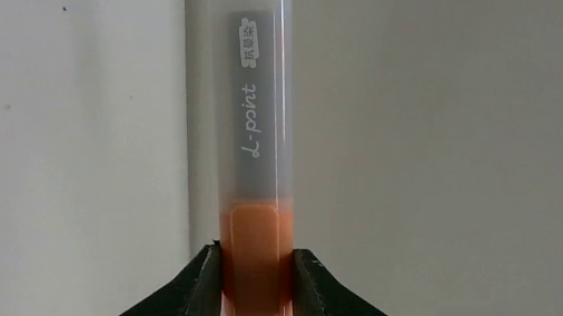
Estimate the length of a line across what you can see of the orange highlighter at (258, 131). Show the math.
True size ≈ 2.2 cm
Edge pixels: (217, 132), (290, 131)
Apparent size = √((290 − 217)² + (132 − 131)²) = 73 px
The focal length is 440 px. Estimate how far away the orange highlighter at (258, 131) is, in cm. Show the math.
Depth = focal length × true size ÷ apparent size = 440 × 2.2 ÷ 73 = 13.3 cm
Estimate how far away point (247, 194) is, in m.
0.134
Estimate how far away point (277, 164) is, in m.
0.133
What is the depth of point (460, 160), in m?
0.400
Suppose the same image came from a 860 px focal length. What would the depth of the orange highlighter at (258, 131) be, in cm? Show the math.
Depth = focal length × true size ÷ apparent size = 860 × 2.2 ÷ 73 = 25.9 cm
